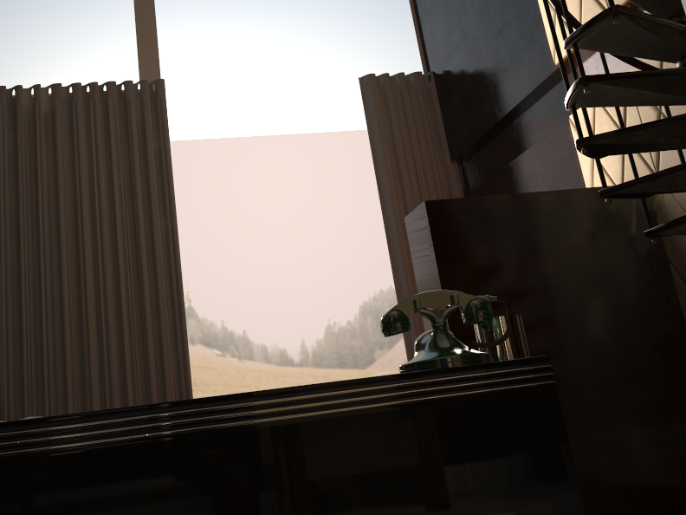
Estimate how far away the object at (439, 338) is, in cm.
127.4
